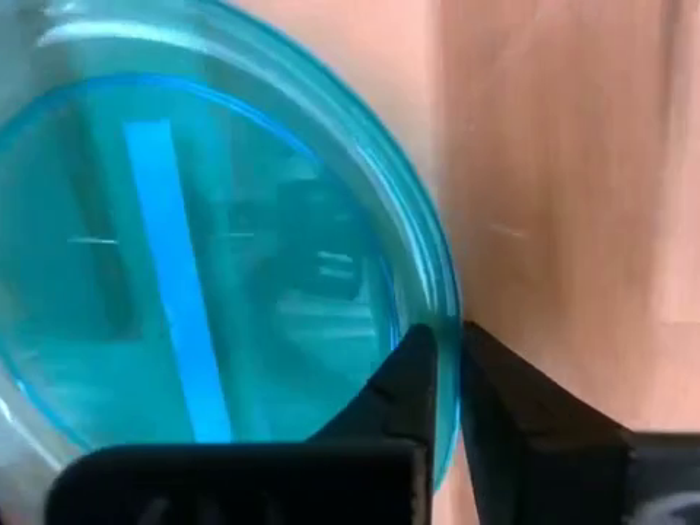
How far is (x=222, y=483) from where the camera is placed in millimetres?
37

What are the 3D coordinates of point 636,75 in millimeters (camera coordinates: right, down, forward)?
(50, -33, 77)

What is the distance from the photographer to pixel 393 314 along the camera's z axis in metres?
0.110

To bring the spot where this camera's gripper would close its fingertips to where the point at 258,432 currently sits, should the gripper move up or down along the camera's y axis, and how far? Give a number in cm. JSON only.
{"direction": "down", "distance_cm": 2.8}

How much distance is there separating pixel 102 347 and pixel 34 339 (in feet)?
0.076

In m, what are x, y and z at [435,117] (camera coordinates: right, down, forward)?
(0.017, -0.028, 0.092)

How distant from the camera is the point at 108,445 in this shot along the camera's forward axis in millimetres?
156

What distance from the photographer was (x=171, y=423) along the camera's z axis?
14.3cm

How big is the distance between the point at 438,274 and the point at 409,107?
3.6 centimetres

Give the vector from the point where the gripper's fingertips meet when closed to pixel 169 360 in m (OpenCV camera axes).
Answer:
(-0.072, 0.008, 0.029)

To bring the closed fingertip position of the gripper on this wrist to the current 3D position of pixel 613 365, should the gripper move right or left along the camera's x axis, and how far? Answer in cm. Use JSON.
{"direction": "right", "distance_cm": 3.3}

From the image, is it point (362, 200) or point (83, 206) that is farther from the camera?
point (83, 206)

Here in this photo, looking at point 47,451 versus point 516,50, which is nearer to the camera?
point 516,50

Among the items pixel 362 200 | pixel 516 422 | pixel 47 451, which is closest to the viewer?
pixel 516 422

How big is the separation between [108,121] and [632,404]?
135 millimetres

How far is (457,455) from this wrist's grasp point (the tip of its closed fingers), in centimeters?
3.2

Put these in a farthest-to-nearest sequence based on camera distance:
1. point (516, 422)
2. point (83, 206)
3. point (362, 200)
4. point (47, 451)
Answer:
point (47, 451), point (83, 206), point (362, 200), point (516, 422)

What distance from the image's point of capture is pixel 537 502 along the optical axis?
5.5cm

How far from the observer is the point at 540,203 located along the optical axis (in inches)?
3.55

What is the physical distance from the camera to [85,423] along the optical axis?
0.503 ft

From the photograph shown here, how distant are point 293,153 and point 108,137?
4.8cm

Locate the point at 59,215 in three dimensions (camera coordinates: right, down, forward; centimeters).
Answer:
(-7.5, -1.2, 13.1)

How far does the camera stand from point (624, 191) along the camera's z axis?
0.084 metres

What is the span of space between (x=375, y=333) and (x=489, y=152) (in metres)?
0.049

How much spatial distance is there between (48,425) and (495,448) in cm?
14.6

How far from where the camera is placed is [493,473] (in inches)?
2.86

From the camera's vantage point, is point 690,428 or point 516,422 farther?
point 690,428
